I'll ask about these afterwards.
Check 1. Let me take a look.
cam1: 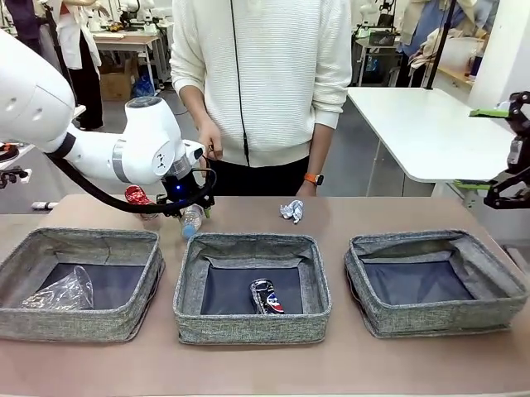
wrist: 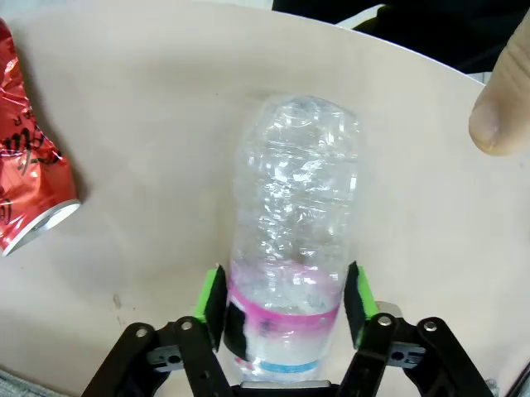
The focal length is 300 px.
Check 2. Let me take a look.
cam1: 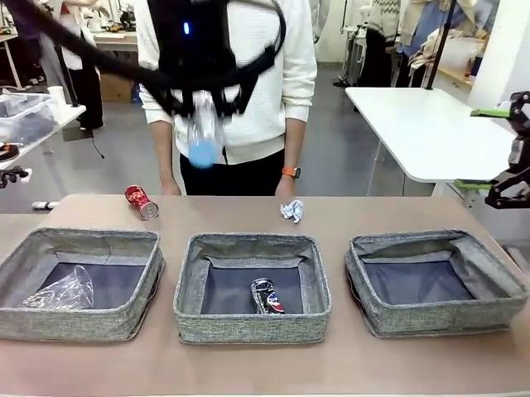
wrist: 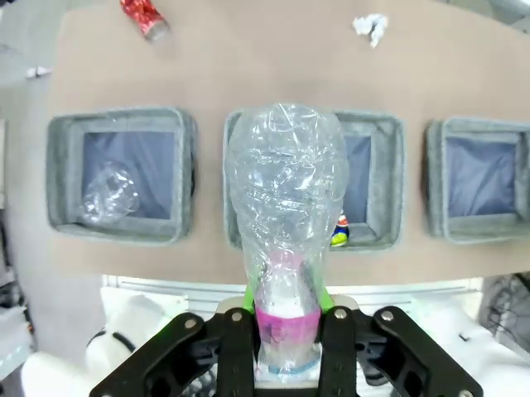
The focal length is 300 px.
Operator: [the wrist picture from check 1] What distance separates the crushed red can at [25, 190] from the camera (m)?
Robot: 0.097 m
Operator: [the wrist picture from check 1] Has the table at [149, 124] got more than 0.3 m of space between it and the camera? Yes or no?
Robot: No
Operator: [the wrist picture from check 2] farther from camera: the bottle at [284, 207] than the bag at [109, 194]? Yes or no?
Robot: No
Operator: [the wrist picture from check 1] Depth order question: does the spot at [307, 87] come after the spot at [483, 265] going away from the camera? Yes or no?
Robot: No
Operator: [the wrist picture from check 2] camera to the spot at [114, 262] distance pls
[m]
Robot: 0.559 m
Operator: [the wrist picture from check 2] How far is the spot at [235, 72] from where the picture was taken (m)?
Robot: 0.503 m
